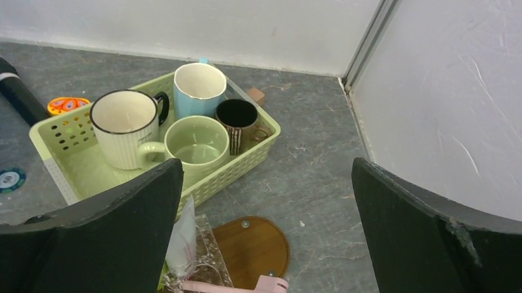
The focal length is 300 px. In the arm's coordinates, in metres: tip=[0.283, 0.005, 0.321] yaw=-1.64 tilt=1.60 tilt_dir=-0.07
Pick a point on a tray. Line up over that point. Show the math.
Tray: pixel (62, 137)
Where the gripper would land: (230, 276)
Offset right in the image: about -0.257 m
Offset up in the image: about 0.193 m
Image right, in the arm's axes = (cos(yaw), sin(yaw)) = (cos(-1.64), sin(-1.64)) = (-0.069, -0.998)
Image up, in the arm's axes = (-sin(yaw), cos(yaw)) = (0.998, -0.069)
Move = offset right * image right + offset up * image up = -0.257 * (-0.069, -0.998) + 0.193 * (0.998, -0.069) = (0.210, 0.243) m
New position = tip + move = (0.283, 0.005) + (0.210, 0.243) = (0.493, 0.248) m
Length of the move = sqrt(0.210^2 + 0.243^2) = 0.321 m
Lined up already (within 0.02 m)? 0.321 >= 0.02, so no
